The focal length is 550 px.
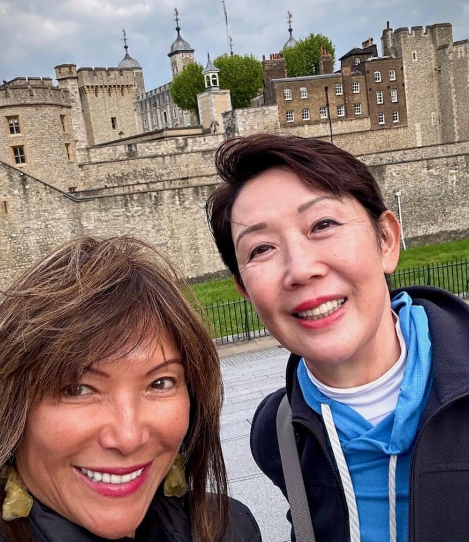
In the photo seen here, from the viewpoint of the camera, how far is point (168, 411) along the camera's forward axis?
1412 mm

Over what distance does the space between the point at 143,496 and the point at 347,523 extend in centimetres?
62

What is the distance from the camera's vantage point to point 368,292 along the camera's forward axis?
1.60 meters

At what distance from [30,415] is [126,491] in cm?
30

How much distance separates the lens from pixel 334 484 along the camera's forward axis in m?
1.68

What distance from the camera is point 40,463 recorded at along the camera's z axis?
4.37ft

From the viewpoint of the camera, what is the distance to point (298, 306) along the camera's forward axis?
1.58 meters

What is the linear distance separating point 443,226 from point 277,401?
24.7 metres

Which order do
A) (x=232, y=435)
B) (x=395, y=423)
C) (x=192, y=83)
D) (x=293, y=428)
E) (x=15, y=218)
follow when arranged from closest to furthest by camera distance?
(x=395, y=423) < (x=293, y=428) < (x=232, y=435) < (x=15, y=218) < (x=192, y=83)

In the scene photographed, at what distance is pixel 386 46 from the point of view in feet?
138

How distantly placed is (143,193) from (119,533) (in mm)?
20781

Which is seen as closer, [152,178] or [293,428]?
[293,428]

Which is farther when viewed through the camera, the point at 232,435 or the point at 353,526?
the point at 232,435

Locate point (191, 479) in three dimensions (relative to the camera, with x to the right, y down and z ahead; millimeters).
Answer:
(-132, 650, 1739)

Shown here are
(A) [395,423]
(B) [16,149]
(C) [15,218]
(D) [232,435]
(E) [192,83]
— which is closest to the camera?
(A) [395,423]

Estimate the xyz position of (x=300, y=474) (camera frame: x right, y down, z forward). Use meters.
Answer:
(0.20, 0.63, 1.72)

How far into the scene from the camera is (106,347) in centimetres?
134

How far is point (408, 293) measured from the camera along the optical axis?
6.57 ft

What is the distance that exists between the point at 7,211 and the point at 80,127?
62.5ft

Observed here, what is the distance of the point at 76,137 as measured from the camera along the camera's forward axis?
3695cm

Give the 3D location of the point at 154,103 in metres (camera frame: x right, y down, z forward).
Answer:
(-8.94, -18.84, 61.86)

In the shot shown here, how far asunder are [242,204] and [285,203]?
6.0 inches
